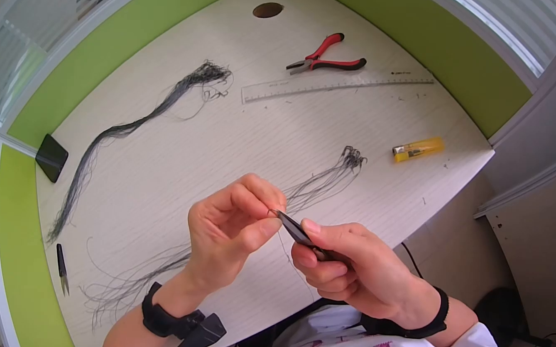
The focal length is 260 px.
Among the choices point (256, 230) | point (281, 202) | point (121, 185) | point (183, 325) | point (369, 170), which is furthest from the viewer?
point (121, 185)

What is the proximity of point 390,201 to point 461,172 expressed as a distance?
12.4 centimetres

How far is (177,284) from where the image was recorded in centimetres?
22.1

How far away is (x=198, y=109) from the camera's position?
0.381 meters

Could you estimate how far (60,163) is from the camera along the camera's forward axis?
16.01 inches

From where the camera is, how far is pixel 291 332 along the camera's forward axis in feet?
1.268

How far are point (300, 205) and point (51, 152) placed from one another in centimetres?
57.5

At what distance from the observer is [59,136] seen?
44.1 cm

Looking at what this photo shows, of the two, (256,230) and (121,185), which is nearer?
(256,230)

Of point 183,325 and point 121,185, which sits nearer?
point 183,325

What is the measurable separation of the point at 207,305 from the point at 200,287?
0.312ft

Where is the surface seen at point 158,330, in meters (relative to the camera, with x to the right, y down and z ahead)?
(-0.129, 0.170, 0.218)

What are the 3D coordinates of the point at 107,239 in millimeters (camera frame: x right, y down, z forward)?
(-274, 101, 335)

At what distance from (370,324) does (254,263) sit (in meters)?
0.167

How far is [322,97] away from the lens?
0.354m

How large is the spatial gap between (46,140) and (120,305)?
479 mm

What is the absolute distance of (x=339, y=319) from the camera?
358 millimetres

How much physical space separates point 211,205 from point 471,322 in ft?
1.151

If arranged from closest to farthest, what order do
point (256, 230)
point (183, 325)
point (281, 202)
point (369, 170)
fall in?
point (256, 230), point (281, 202), point (183, 325), point (369, 170)

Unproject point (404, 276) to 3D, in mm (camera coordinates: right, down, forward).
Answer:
(102, 78, 173)

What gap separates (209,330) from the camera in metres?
0.233

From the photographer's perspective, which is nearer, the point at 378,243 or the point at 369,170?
the point at 378,243

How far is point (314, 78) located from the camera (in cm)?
36.3
